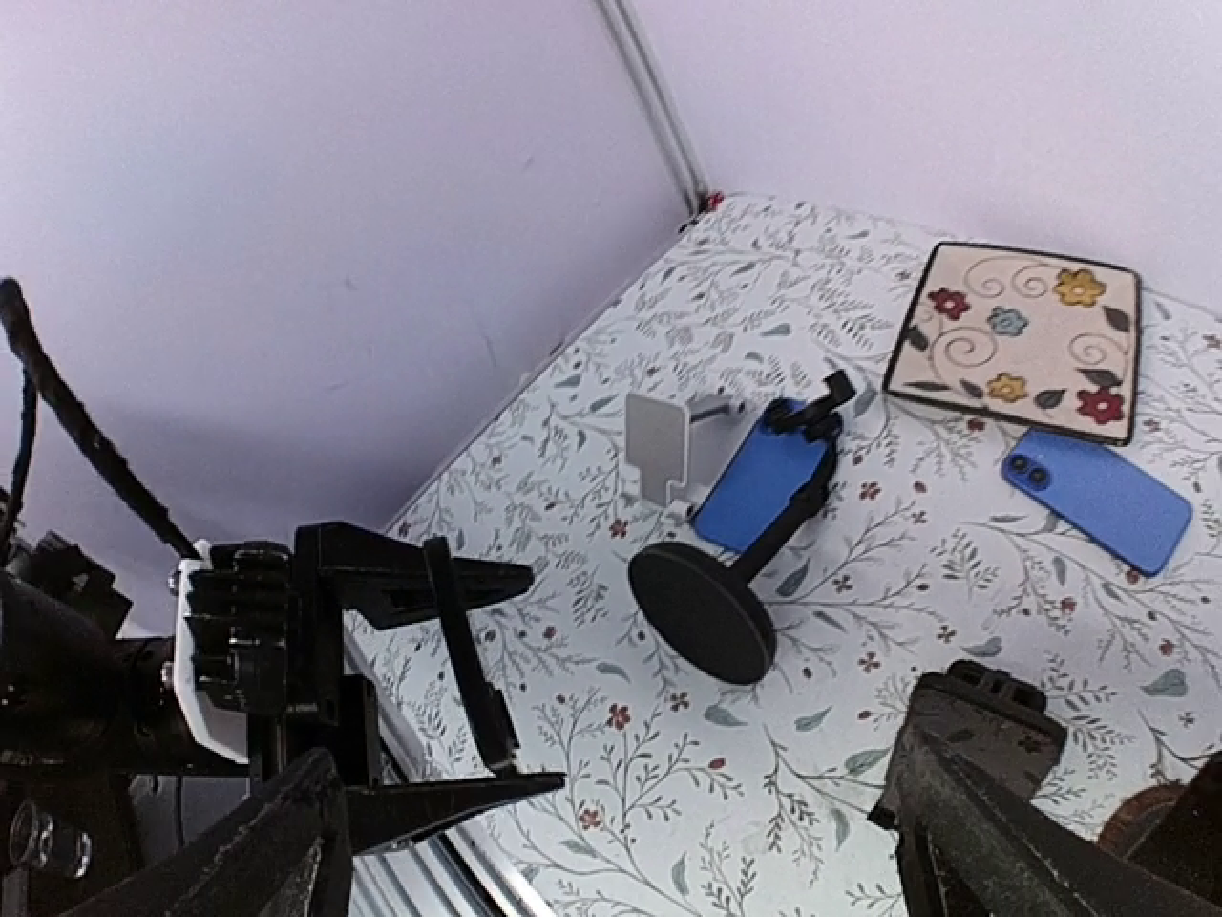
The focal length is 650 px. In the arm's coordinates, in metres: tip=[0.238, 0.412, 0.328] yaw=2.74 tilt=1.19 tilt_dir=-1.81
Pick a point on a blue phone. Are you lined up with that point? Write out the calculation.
Blue phone: pixel (1083, 482)
Going straight down, the gripper lands at: (834, 870)
Gap right in the image ≈ 0.231 m
Gap up in the image ≈ 0.211 m
Image right, in the arm's axes = (cos(yaw), sin(yaw)) = (cos(2.74), sin(2.74)) = (-0.920, 0.391)
Image up, in the arm's axes = (-sin(yaw), cos(yaw)) = (-0.391, -0.920)
Move = gap right * image right + gap up * image up = 0.231 * (-0.920, 0.391) + 0.211 * (-0.391, -0.920) = (-0.295, -0.104) m
Goal = tip + move = (0.238, 0.412) + (-0.295, -0.104) = (-0.057, 0.308) m
Distance to move = sqrt((-0.295)^2 + (-0.104)^2) = 0.313 m
Lined up (within 0.02 m)? 0.313 >= 0.02, so no
